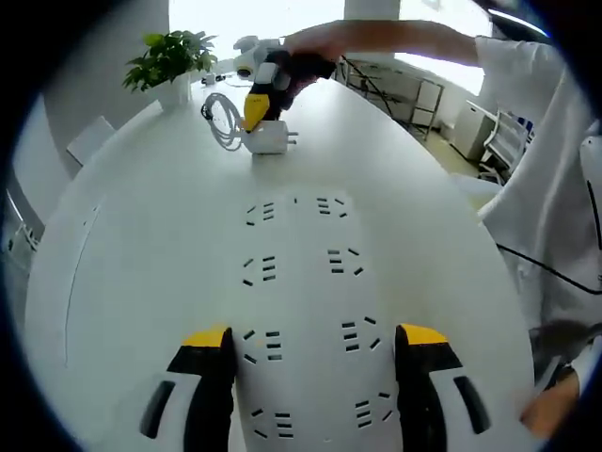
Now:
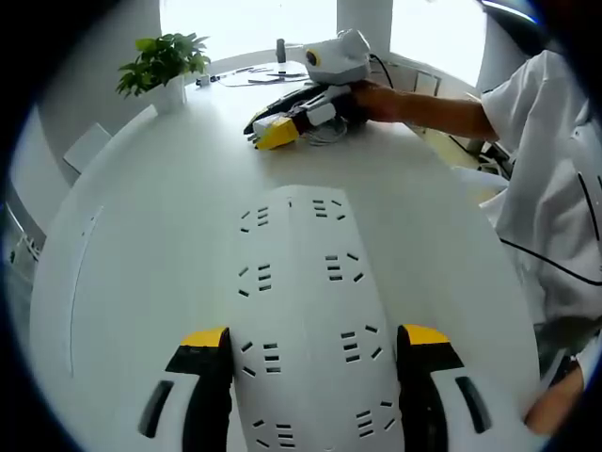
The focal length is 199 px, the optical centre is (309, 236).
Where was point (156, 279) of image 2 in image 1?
[157, 270]
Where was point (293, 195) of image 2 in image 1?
[297, 192]
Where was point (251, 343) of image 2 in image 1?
[253, 331]
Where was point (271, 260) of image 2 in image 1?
[275, 252]
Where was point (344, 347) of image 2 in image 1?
[344, 337]
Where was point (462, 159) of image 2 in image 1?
[462, 167]
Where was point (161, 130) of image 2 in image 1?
[165, 126]
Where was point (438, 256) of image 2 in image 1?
[435, 257]
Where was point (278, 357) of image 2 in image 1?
[280, 345]
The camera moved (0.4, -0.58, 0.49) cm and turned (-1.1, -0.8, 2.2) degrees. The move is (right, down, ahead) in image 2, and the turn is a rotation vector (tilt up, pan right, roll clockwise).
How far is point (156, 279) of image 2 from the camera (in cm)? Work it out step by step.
In image 1: (157, 270)
Lens distortion: too large to triangulate
Depth by eye ~ 14.1 cm
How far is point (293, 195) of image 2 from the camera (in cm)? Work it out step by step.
In image 1: (297, 192)
Lens distortion: small
Corrected for the turn = (297, 192) rotated by (1.1, 0.8, -2.2) degrees = (298, 188)
Shift in y = 188 - 195 = -7 px, too small to triangulate
Depth by eye ~ 14.2 cm
